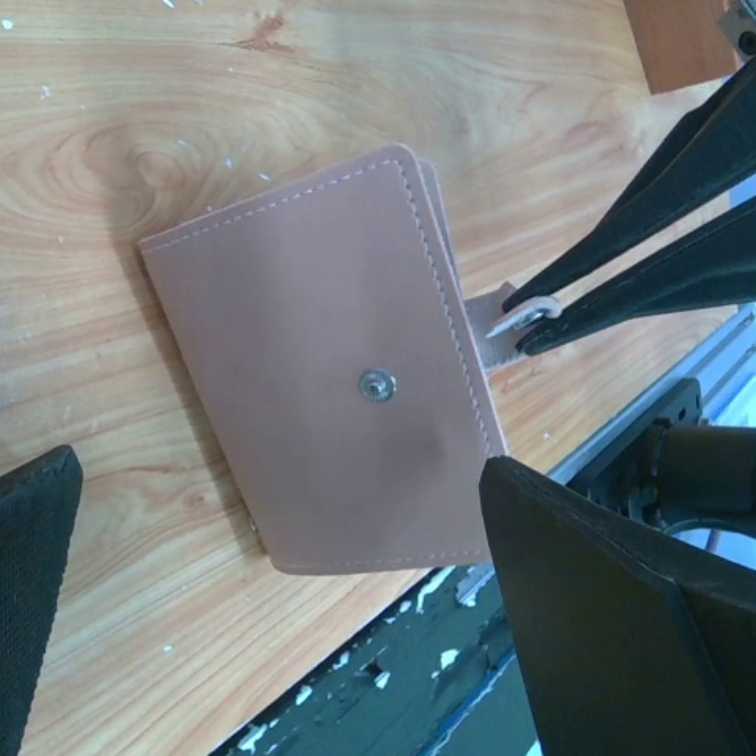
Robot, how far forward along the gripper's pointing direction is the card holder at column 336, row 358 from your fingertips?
3.1 cm.

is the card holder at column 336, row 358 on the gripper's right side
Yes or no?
Yes.

